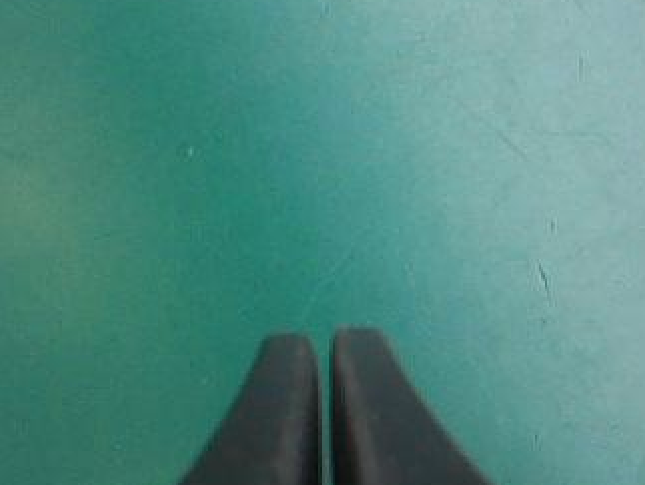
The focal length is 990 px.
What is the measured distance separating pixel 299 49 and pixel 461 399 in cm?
12.3

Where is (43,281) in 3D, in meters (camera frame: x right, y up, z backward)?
(-0.089, -0.012, -0.317)

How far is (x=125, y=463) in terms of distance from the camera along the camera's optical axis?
0.295 meters

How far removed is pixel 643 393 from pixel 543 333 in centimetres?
2.9

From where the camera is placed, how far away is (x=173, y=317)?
304 mm

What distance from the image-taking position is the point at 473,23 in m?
0.310

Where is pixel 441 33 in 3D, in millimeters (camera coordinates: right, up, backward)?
(38, 67, -311)

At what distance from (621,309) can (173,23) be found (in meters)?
0.173

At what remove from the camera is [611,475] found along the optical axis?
0.873ft

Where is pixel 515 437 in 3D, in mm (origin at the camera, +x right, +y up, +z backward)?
(52, -52, -274)

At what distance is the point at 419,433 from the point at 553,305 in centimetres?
19.6

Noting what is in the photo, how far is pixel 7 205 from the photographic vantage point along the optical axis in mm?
328

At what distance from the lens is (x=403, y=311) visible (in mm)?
289

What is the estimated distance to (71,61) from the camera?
1.111 ft

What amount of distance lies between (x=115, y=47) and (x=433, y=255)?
0.438 ft

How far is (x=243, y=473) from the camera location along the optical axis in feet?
0.286

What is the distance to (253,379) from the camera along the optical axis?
0.105 meters

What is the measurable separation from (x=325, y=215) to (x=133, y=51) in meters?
0.093
